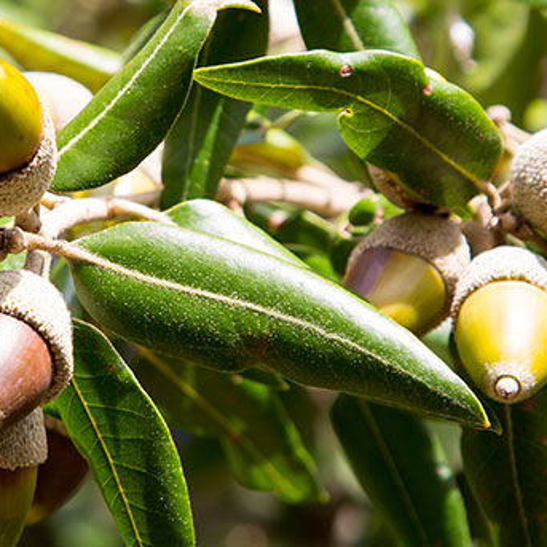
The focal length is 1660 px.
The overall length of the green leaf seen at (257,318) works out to 53 mm.
